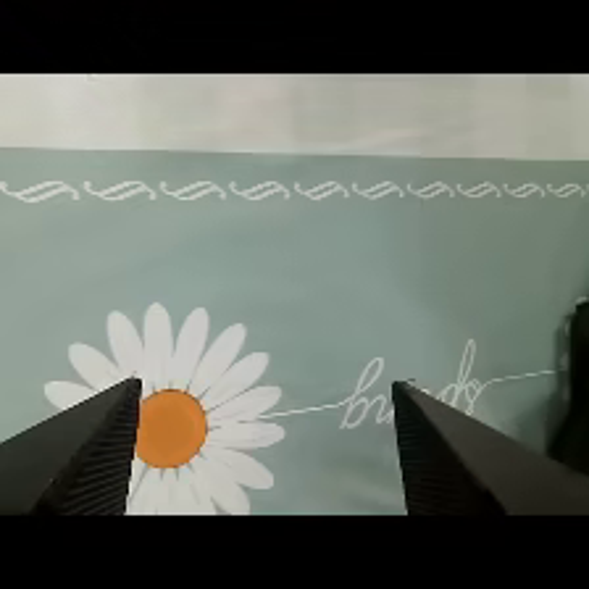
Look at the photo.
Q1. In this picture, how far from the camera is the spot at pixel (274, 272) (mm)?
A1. 324

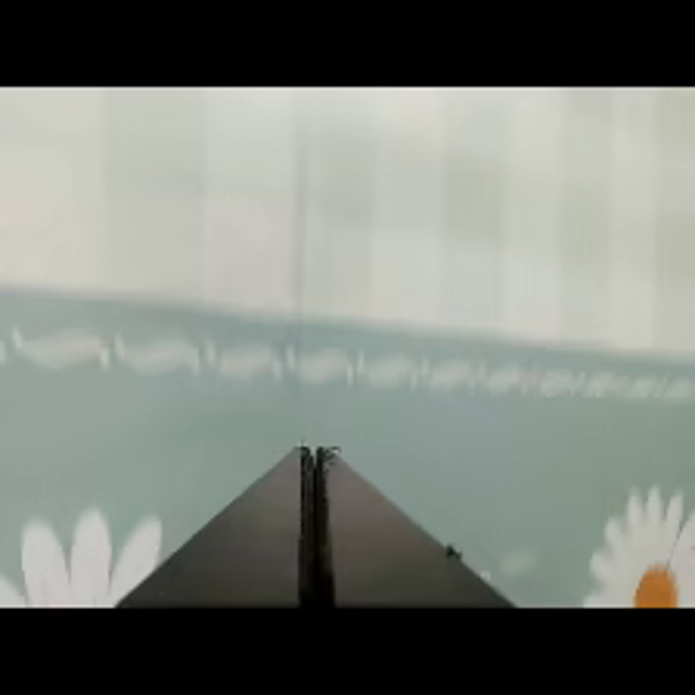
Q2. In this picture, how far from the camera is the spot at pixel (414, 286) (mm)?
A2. 339

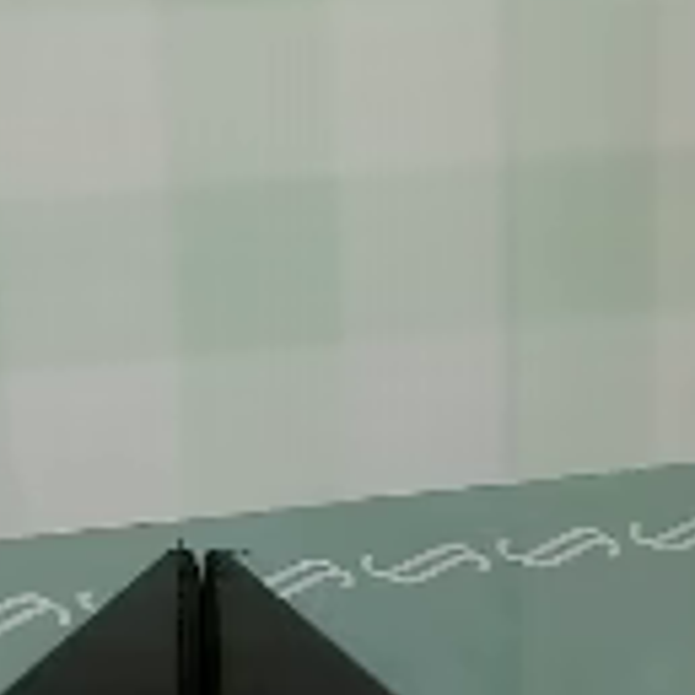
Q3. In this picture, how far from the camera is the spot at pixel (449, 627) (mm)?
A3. 330

